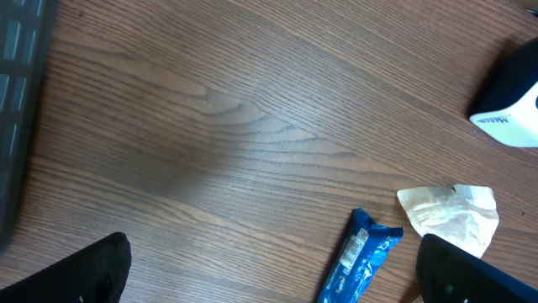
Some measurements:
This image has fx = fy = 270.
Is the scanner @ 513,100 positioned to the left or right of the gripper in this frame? right
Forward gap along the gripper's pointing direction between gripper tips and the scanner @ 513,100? 22 cm
